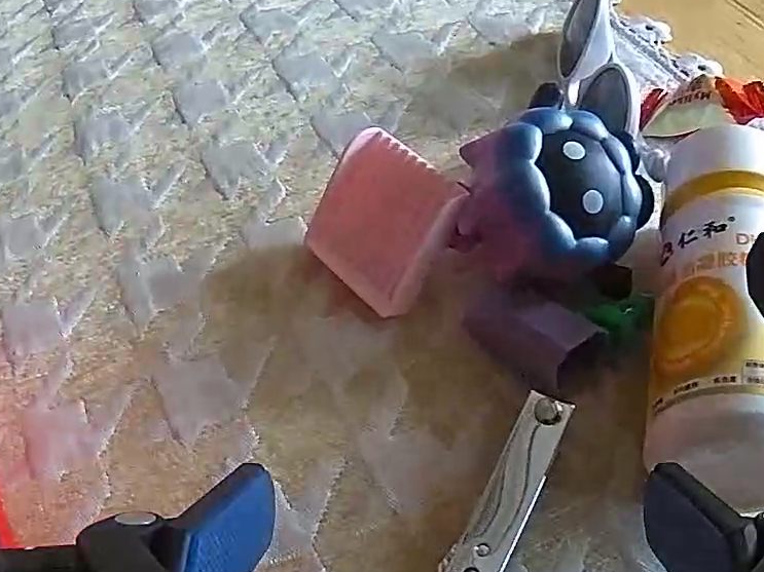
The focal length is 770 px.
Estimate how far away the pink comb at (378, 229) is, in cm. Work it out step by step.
Real span ≈ 4.4 cm
Endpoints: (347, 287), (419, 155)
Apparent span = sqrt((419 - 347)^2 + (287 - 155)^2) = 150 px
Depth = focal length * real span / apparent span = 770 * 4.4 / 150 = 22.6 cm
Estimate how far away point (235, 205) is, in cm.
25.2
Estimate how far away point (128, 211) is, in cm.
25.1
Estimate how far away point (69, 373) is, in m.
0.21
